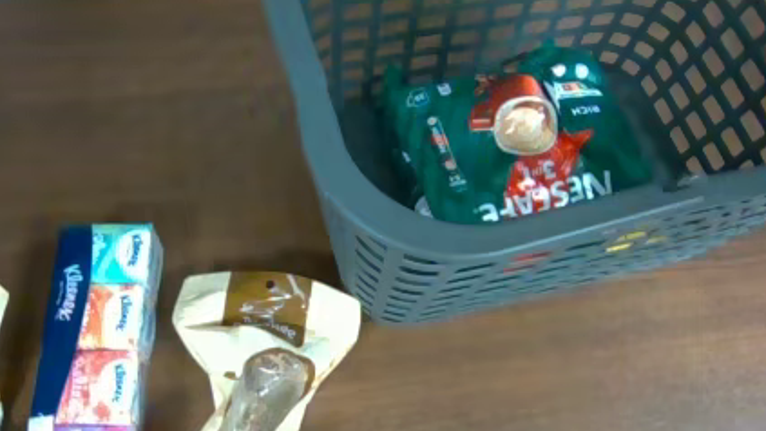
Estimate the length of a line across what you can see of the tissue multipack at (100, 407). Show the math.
Actual size ≈ 7.4 cm
Endpoints: (33, 401), (139, 412)
Size in pixels = √((139 - 33)² + (412 - 401)²) = 107 px
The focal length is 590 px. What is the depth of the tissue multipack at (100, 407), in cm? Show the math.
Distance from the camera = focal length · actual size / size in pixels = 590 · 7.4 / 107 = 40.8 cm
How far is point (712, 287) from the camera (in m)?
0.572
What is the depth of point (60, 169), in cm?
55.4
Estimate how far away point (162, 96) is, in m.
0.597
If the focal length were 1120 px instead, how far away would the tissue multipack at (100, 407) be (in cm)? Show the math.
Distance from the camera = focal length · actual size / size in pixels = 1120 · 7.4 / 107 = 77.5 cm
